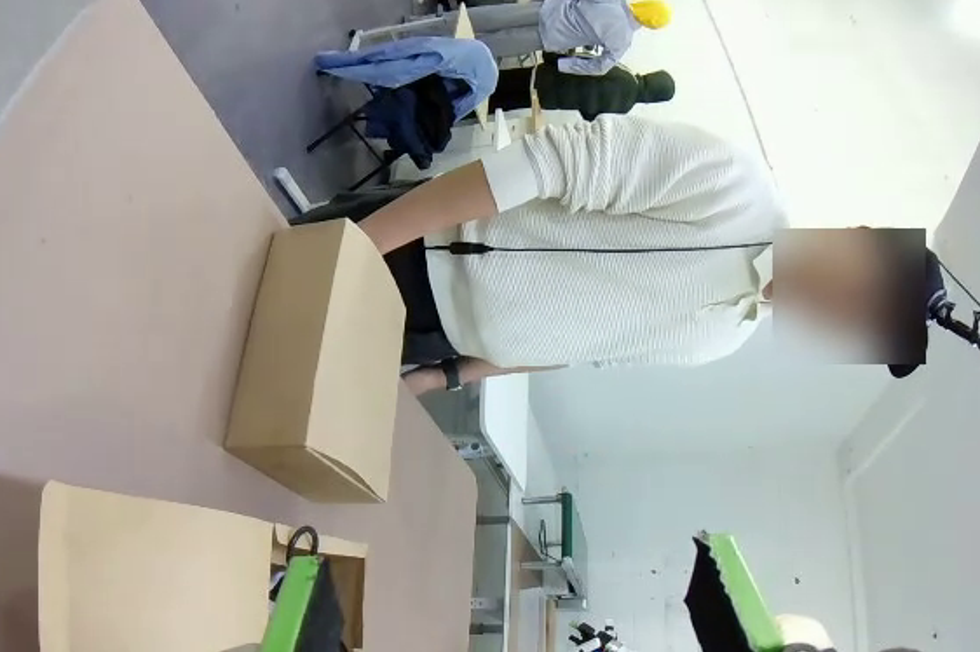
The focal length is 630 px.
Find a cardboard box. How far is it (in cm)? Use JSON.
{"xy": [314, 407], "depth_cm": 52.5}
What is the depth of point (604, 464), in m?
4.026
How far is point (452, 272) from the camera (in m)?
0.982
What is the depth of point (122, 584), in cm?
31.2
